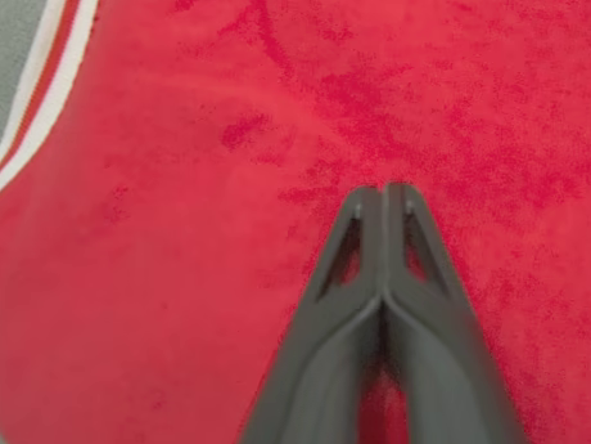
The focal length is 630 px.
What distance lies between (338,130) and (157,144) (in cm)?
3.6

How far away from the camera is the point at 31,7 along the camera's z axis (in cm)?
27.2

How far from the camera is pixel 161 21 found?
13.4cm

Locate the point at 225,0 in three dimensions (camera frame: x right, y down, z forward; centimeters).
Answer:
(-1.5, -4.7, 13.2)

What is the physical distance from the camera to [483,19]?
0.111 metres

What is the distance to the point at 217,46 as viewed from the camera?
129 millimetres

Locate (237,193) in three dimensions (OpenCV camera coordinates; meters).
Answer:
(-0.010, -0.005, 0.117)

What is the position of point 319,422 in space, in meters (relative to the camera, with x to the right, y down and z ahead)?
(0.003, 0.020, 0.067)

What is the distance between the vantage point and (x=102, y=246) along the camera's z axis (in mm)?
126

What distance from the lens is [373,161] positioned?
0.113 m

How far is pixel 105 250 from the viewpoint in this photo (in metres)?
0.125

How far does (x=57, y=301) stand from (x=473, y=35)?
93 millimetres

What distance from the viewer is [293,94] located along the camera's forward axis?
121mm

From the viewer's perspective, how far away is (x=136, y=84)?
13.1cm
